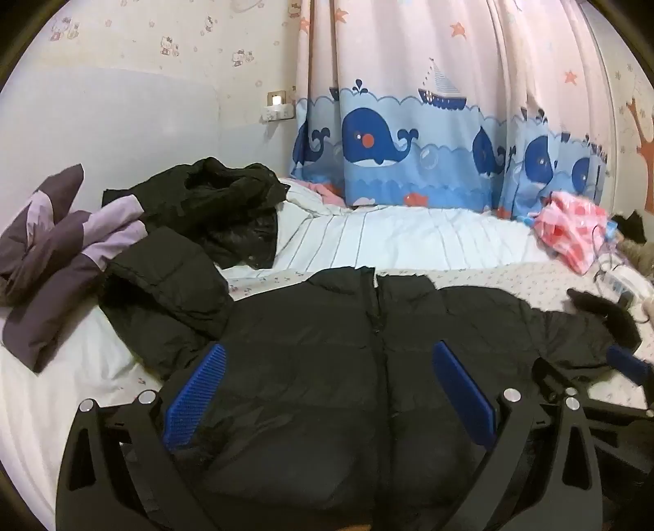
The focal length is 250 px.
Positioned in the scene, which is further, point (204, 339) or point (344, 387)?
point (204, 339)

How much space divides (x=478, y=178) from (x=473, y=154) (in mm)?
99

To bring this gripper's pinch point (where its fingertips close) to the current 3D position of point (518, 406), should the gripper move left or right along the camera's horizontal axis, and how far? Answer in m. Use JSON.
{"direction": "right", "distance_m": 0.060}

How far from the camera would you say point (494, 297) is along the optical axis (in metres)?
0.38

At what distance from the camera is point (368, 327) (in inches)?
14.45

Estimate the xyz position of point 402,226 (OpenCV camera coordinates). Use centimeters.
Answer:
(22.8, -14.5, 73.9)

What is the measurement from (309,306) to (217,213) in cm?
33.3

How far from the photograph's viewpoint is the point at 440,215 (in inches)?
31.54

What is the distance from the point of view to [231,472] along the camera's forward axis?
13.9 centimetres

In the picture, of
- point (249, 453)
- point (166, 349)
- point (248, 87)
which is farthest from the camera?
point (248, 87)

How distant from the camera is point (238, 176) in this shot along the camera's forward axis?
1.901 feet

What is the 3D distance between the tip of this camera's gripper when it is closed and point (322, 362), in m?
0.17

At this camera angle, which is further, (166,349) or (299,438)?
(166,349)

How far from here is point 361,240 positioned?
26.60 inches

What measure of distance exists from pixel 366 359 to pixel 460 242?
0.51 meters

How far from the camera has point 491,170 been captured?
2.777 ft

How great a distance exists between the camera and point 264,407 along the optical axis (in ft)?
0.69

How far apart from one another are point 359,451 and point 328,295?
0.28 metres

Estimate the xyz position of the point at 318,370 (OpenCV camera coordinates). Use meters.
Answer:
(-0.011, 0.110, 0.271)

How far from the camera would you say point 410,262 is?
0.59 meters

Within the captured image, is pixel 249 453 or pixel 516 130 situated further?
pixel 516 130

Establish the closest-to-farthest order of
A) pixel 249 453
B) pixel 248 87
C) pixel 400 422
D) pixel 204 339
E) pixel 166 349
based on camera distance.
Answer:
1. pixel 249 453
2. pixel 400 422
3. pixel 166 349
4. pixel 204 339
5. pixel 248 87

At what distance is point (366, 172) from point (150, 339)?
84.2 centimetres

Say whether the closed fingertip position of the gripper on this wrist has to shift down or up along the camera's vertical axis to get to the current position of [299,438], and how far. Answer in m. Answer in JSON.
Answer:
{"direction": "down", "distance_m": 0.105}

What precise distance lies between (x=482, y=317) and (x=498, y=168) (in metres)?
0.88

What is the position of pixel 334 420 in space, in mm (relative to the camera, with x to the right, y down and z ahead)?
(5, 137, 206)

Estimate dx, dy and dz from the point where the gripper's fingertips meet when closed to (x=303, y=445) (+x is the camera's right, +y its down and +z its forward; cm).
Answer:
(-2.0, 10.7, 4.1)
